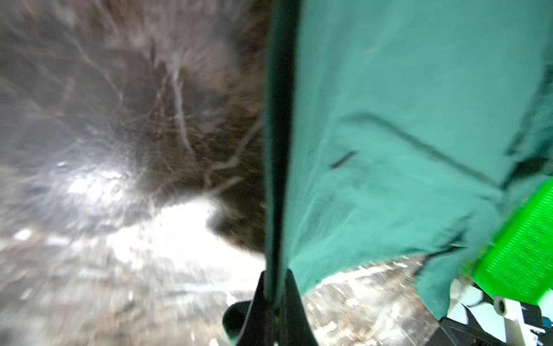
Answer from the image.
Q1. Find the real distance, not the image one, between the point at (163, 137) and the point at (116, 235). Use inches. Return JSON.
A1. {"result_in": 1.9}

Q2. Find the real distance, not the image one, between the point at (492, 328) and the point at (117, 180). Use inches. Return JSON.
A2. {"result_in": 38.4}

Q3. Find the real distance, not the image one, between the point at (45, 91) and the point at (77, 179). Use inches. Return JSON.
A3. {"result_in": 1.2}

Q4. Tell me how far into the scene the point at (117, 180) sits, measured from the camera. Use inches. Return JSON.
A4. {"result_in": 3.2}

